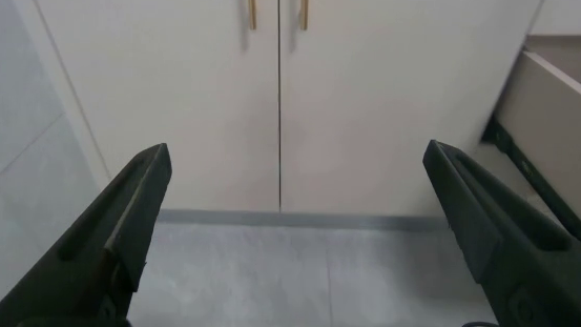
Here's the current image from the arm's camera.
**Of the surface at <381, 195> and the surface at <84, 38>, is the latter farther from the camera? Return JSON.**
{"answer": false}

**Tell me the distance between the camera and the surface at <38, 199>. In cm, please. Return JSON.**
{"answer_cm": 58.7}

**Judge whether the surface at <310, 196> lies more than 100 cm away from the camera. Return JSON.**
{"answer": false}

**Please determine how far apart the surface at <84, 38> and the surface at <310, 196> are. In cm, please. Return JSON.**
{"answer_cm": 52.2}

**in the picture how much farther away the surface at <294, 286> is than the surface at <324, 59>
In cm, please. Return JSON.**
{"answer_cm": 23.3}

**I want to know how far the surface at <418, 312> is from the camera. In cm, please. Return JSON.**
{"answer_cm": 76.7}

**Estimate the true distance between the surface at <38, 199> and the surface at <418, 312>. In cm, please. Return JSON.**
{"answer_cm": 79.0}

